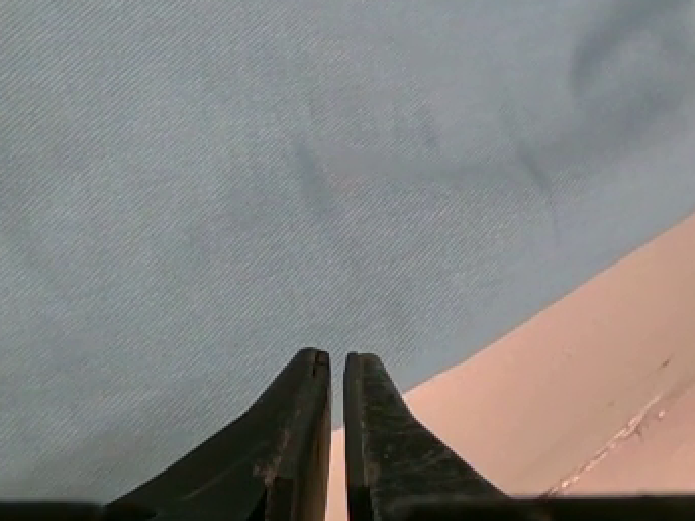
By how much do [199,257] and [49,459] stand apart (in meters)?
0.08

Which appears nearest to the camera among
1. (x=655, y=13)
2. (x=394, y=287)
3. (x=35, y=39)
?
(x=35, y=39)

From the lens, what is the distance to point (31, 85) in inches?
8.70

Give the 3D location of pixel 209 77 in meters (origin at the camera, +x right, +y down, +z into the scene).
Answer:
(-0.042, -0.055, 0.242)

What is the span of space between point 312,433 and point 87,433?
15.4cm

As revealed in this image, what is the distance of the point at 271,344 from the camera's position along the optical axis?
10.52 inches

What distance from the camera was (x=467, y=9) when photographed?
0.28 m

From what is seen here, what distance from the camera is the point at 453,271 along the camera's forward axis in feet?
0.97

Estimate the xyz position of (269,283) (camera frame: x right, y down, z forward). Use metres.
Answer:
(-0.026, 0.008, 0.264)

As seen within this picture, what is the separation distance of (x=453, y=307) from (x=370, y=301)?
3.6 cm

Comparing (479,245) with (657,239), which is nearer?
(479,245)

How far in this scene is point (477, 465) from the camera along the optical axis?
0.32 metres

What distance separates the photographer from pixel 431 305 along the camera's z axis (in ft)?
0.96

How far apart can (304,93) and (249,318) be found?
7.5 centimetres

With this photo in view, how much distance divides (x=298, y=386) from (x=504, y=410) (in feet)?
0.71

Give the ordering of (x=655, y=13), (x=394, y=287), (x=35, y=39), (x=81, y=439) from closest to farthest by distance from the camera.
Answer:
(x=35, y=39) → (x=81, y=439) → (x=394, y=287) → (x=655, y=13)

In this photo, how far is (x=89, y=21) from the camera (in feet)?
0.74

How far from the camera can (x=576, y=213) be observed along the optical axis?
0.32 m

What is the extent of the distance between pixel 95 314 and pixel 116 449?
0.148ft

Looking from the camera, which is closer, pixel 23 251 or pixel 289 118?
pixel 23 251

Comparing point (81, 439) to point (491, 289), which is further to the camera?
point (491, 289)

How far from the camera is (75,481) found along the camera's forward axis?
247 millimetres

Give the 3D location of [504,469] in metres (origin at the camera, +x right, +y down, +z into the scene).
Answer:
(0.065, 0.087, 0.325)
